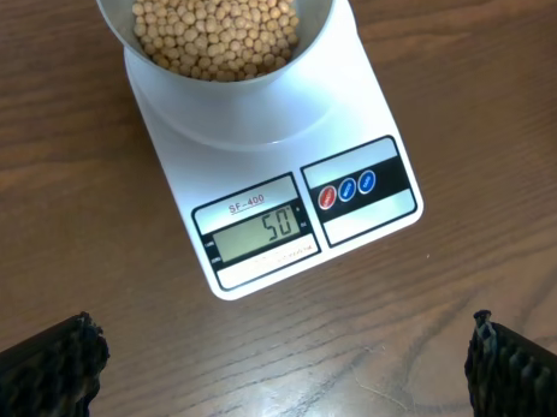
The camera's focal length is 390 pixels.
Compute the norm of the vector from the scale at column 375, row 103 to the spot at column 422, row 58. 7.1 cm
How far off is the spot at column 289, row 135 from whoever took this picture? 23.5 cm
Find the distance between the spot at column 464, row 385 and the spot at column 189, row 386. 19.0 cm
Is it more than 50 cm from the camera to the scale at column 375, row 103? no
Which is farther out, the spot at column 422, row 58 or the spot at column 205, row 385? the spot at column 422, row 58
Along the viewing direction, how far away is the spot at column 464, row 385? 27.0 cm
